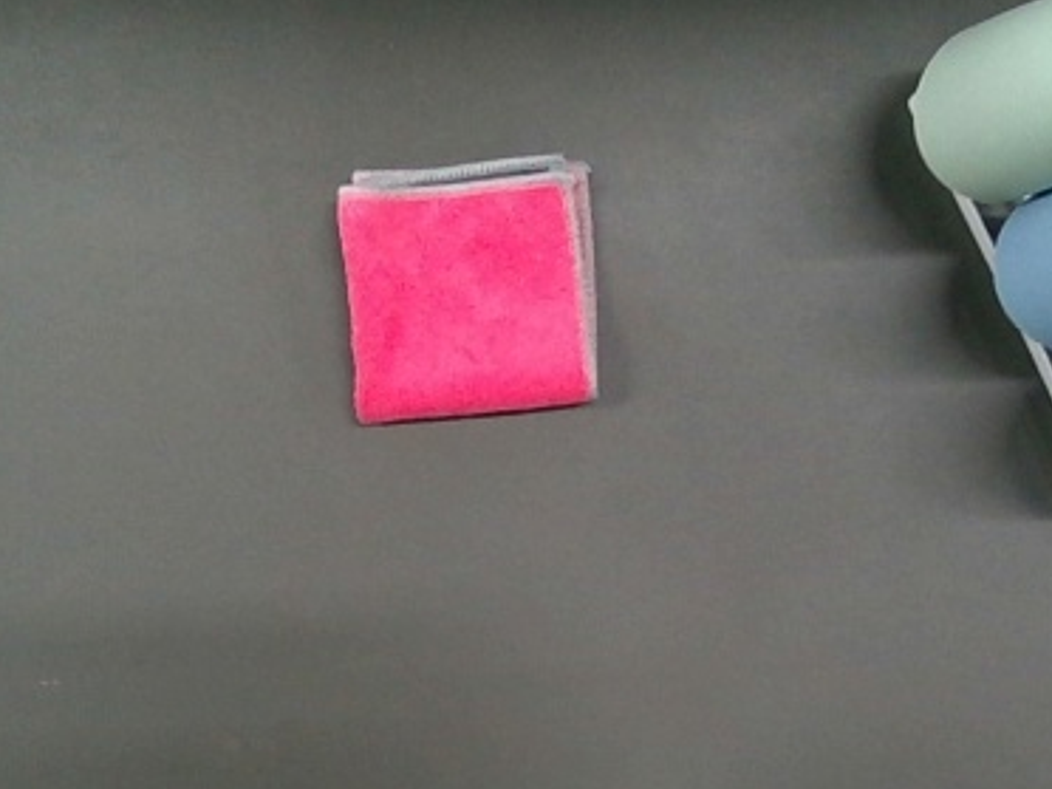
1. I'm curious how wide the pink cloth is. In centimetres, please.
12.1 centimetres
